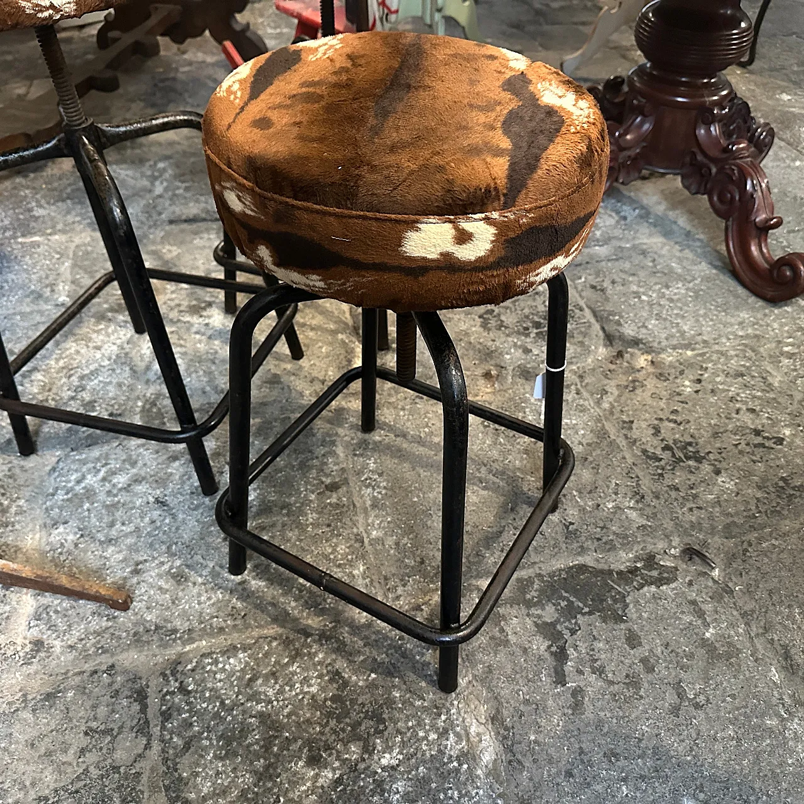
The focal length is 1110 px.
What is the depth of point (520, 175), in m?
0.935
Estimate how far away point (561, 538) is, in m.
1.421
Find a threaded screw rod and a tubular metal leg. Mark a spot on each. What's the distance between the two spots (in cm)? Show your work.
Threaded screw rod: at (60, 76), depth ≈ 126.4 cm
Tubular metal leg: at (450, 480), depth ≈ 108.8 cm
Offset across the image ≈ 62.6 cm
Depth offset = 126.4 - 108.8 = 17.6 cm
Distance = √(offset across the image² + depth offset²) = √(62.6² + 17.6²) = 65.0 cm
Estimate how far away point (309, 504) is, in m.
1.466
